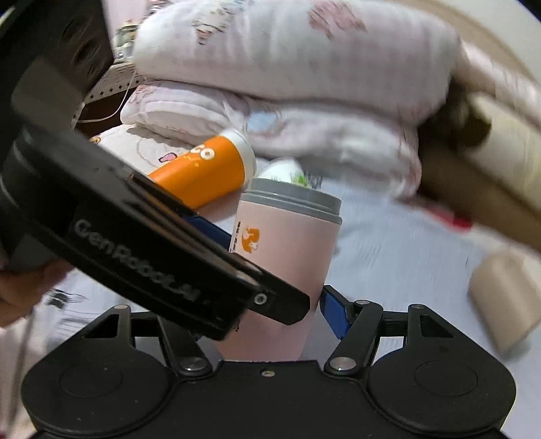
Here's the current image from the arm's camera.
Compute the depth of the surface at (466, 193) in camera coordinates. 38.1 cm.
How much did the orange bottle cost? Can't tell from the photo
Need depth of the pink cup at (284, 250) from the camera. 11.2 cm.
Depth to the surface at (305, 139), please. 37.5 cm.
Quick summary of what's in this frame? A black GenRobot.AI gripper holds a pink container with a grey top, with an orange bottle, a light-coloured surface and stacked patterned bedding or cushions behind it.
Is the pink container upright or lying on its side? Roughly upright, tilted slightly
